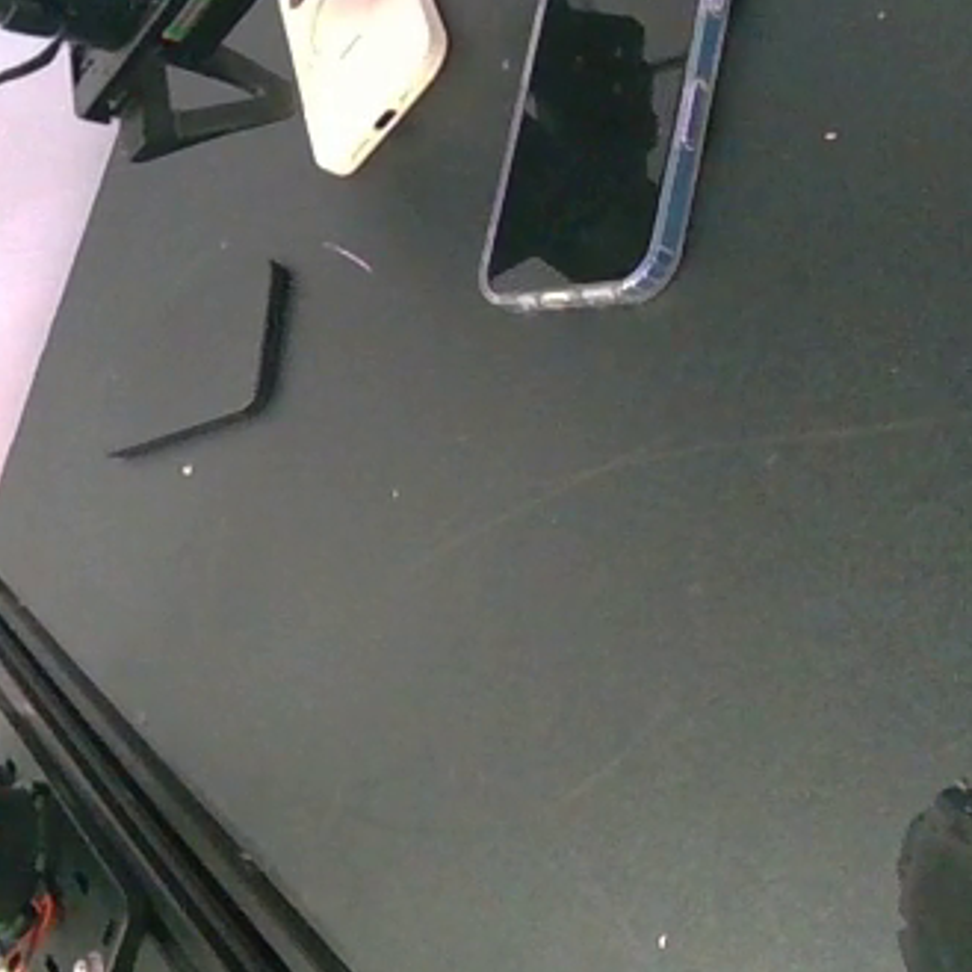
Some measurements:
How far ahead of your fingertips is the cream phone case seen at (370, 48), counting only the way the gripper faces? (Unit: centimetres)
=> 43.2
